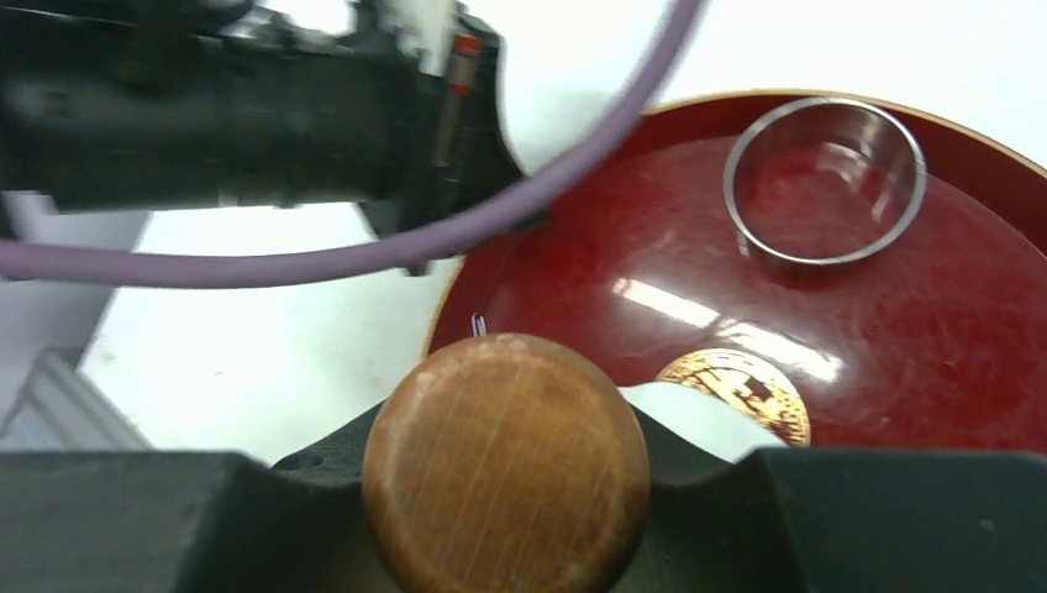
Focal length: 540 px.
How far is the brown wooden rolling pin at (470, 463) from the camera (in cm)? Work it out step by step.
Actual size ≈ 3.6 cm
Endpoints: (364, 463), (647, 463)
Size in pixels = 647 - 364 = 283 px
Depth = focal length * actual size / size in pixels = 540 * 3.6 / 283 = 6.9 cm
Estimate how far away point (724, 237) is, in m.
0.257
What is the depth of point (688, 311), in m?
0.258
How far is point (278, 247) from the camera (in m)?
0.375
